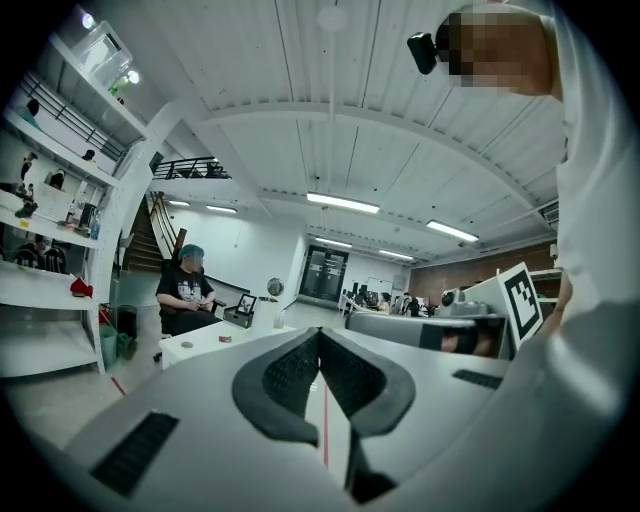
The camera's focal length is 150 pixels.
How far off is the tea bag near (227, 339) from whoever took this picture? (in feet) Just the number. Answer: 2.2
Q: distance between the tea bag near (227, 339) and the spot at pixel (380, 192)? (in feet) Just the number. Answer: 9.4
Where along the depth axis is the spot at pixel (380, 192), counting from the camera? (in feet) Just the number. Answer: 8.1
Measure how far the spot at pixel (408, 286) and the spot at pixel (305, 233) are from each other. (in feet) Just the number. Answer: 13.2
